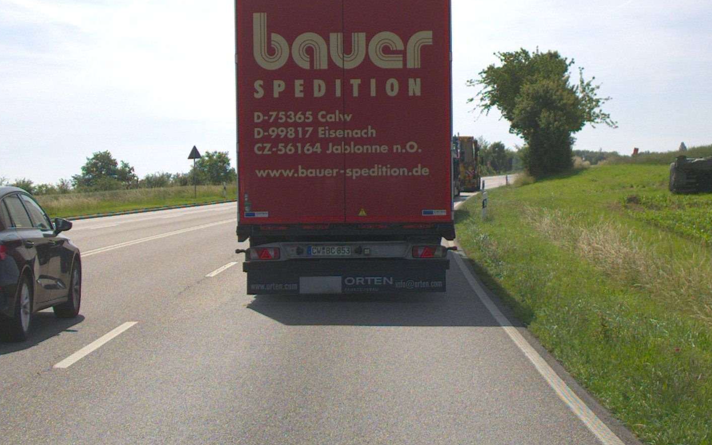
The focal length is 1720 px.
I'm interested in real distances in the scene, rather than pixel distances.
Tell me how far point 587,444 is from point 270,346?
5.75 m

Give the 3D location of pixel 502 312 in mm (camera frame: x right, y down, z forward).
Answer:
(1605, 989, 18986)

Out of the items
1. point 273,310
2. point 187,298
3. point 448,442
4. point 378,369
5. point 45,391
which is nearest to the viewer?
point 448,442

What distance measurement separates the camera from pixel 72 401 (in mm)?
11529

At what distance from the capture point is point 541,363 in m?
13.9

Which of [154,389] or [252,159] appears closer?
[154,389]

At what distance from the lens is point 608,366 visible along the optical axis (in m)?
13.1

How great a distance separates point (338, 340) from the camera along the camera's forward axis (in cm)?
1570

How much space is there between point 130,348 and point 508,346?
3.35 m

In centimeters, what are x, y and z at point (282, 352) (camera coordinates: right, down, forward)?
(-63, 111, 1471)

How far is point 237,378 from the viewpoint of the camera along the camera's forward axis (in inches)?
505

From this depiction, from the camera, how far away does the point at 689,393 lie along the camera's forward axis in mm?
11174

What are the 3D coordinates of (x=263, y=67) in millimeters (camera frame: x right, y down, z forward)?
(-1063, -1766, 19729)

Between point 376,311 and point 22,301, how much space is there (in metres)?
5.45

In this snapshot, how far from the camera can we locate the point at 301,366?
536 inches

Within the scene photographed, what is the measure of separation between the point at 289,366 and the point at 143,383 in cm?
144

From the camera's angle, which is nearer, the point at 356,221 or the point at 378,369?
the point at 378,369

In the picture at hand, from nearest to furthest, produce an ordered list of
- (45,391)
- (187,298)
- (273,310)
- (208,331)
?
(45,391)
(208,331)
(273,310)
(187,298)

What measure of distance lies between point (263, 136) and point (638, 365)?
7.45 metres

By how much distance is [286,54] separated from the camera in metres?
19.7

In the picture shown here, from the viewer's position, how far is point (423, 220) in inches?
779

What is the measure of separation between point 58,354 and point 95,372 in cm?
142

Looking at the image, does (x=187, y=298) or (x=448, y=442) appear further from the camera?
(x=187, y=298)
